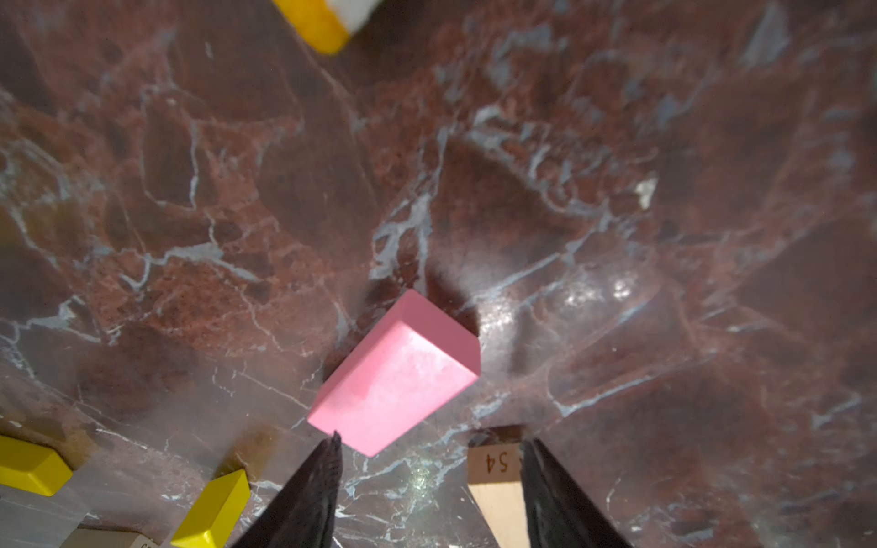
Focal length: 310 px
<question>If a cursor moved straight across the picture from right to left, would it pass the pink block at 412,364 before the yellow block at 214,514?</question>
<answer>yes</answer>
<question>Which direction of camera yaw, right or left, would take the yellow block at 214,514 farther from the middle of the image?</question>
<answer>right</answer>
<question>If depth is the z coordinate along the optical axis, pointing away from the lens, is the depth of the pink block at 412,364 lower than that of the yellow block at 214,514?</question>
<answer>yes</answer>
